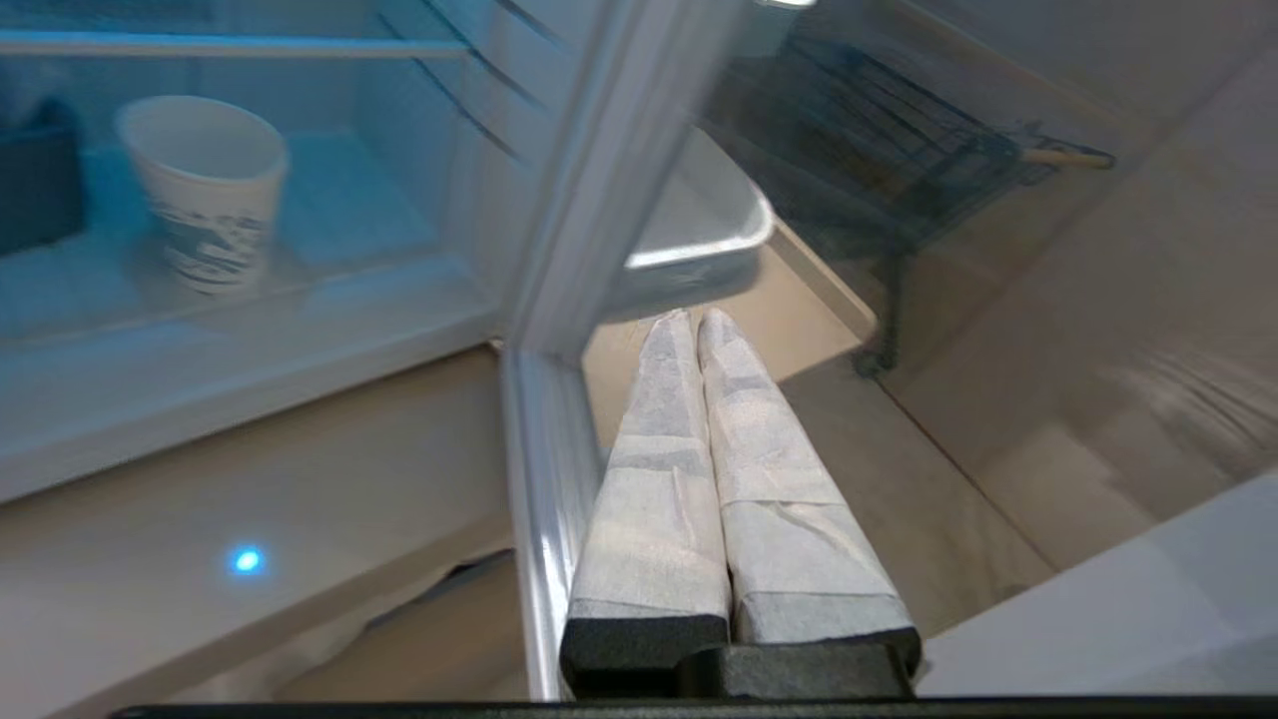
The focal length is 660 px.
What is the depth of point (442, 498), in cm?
45.6
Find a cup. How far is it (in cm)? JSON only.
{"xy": [205, 189], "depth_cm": 36.3}
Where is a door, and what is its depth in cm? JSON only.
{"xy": [600, 180], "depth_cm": 37.8}
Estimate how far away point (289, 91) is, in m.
0.51
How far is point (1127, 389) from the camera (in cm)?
151.2
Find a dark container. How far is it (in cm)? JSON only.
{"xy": [38, 189], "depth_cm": 37.6}
